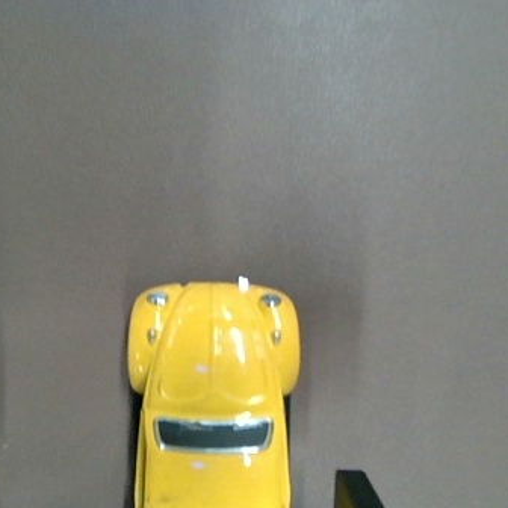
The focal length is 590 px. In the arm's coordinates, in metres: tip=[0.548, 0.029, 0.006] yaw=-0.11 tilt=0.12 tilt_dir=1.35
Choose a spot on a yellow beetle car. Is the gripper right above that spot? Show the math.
Yellow beetle car: at (212, 470)
Where the gripper would land: (167, 481)
Offset right in the picture ≈ 0.012 m
Offset up in the picture ≈ 0.011 m
Picture right, in the arm's axes = (cos(yaw), sin(yaw)) = (cos(-0.11), sin(-0.11)) = (0.994, -0.110)
Picture up, in the arm's axes = (-sin(yaw), cos(yaw)) = (0.110, 0.994)
Move = offset right × picture right + offset up × picture up = 0.012 × (0.994, -0.110) + 0.011 × (0.110, 0.994) = (0.013, 0.010) m
New position = tip + move = (0.548, 0.029) + (0.013, 0.010) = (0.561, 0.039) m
Distance to move = √(0.013² + 0.010²) = 0.016 m
Lined up (within 0.02 m)? 0.016 < 0.02, so yes
